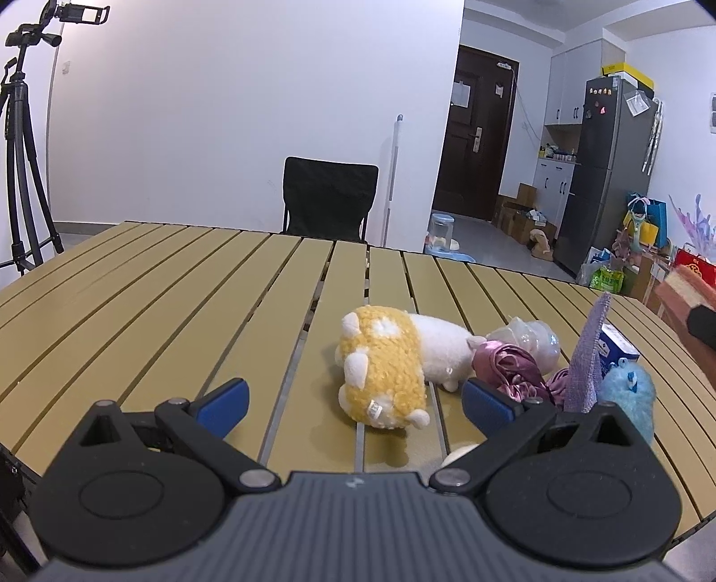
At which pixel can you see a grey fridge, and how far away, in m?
(604, 169), 1.954 m

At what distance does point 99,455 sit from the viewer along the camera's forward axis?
0.05 meters

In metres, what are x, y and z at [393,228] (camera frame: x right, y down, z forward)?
(0.192, -0.379, 1.757)

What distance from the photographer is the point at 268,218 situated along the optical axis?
1.76 metres

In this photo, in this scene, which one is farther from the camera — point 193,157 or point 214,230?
point 193,157

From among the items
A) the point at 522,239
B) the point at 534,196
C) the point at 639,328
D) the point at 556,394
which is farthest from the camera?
the point at 534,196

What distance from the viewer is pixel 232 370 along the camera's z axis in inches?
9.90

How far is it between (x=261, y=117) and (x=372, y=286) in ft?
4.99

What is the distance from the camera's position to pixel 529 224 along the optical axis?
311.5cm

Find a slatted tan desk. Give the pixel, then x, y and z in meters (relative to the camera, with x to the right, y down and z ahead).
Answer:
(157, 286), at (-0.244, -0.017, 0.356)

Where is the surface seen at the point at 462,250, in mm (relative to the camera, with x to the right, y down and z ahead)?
(855, -403, 2620)

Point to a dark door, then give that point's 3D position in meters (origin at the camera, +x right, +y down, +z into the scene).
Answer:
(475,134), at (1.408, -1.987, 3.487)

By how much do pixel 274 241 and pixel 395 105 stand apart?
4.314ft

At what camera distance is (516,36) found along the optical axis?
111.93 inches

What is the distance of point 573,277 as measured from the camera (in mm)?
2437

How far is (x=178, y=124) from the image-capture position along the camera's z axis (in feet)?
4.99

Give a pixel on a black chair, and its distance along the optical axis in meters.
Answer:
(329,198), 1.245 meters

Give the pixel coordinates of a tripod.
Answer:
(20, 134)

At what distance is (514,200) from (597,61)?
6.937 feet

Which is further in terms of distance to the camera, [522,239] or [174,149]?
[522,239]

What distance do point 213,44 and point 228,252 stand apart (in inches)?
66.14

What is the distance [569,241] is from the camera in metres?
2.52
